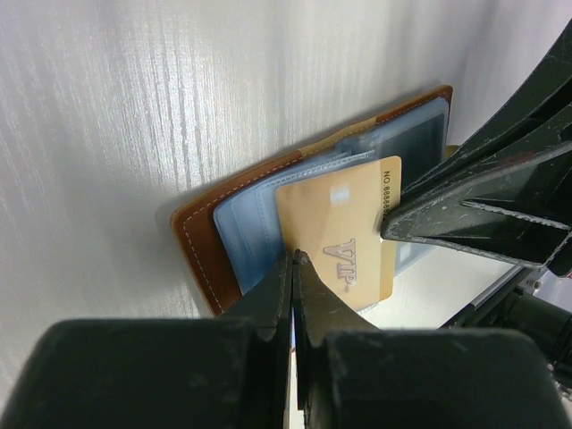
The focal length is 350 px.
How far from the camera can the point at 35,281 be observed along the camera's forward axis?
97 millimetres

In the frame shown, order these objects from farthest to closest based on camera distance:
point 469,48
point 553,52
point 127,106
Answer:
point 469,48 > point 553,52 > point 127,106

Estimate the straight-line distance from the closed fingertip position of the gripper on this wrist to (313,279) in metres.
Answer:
0.041

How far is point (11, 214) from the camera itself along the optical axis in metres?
0.088

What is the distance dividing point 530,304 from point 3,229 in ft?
1.546

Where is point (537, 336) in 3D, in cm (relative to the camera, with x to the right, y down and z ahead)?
(26.5, 13.0, 37.0)

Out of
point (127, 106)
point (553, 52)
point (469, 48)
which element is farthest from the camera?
point (469, 48)

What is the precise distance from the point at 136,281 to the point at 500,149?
0.502 ft

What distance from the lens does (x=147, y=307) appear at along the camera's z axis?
122mm

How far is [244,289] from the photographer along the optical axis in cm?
13.6

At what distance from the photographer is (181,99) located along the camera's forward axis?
105mm

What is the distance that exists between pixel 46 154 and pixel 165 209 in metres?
0.036

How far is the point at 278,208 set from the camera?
135mm

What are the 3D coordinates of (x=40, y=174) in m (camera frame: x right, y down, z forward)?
(-0.064, -0.010, 0.089)

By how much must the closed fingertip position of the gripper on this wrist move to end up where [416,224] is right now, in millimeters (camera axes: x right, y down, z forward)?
(55, -15, 6)

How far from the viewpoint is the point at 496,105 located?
9.37 inches

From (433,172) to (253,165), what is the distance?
0.083 meters

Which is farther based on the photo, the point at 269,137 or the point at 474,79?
the point at 474,79

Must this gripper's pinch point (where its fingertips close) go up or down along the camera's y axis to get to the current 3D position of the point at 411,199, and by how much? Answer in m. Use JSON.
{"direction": "up", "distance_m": 0.026}

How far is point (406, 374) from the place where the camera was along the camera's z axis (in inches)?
1.21

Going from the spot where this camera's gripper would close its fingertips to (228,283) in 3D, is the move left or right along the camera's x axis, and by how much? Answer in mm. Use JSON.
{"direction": "left", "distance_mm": 25}

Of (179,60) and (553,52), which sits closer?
(179,60)

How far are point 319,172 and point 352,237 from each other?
3.8 cm

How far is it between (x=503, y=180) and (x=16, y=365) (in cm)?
18.5

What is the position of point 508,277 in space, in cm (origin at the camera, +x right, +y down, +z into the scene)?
(25.6, 7.4, 40.8)

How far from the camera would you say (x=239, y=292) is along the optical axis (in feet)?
0.456

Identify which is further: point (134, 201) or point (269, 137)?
point (269, 137)
